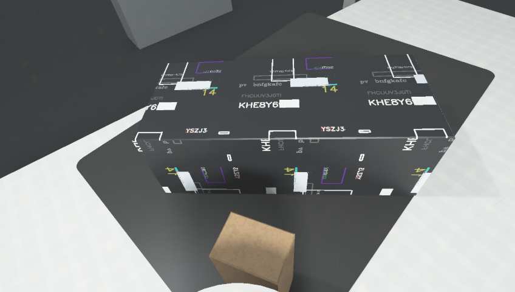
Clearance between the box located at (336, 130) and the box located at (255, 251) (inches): 2.4 inches
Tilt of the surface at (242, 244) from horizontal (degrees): 0 deg
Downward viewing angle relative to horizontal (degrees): 50 deg
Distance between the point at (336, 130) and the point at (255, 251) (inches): 4.1 inches
